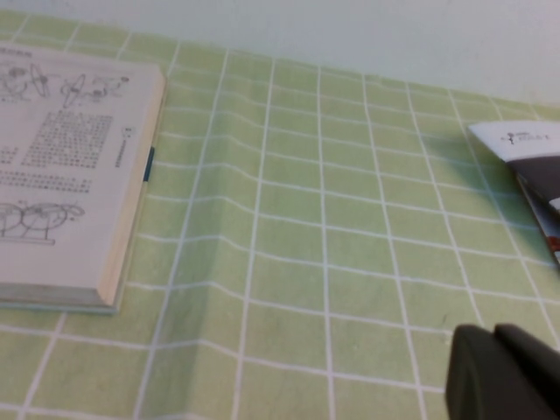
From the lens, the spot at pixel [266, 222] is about 14.4 in away.
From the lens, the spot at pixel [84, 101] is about 15.7 in away.
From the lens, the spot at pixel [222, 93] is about 18.9 in away.
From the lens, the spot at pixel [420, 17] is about 20.7 in away.
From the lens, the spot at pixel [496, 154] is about 17.7 in away.
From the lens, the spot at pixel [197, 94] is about 18.5 in away.
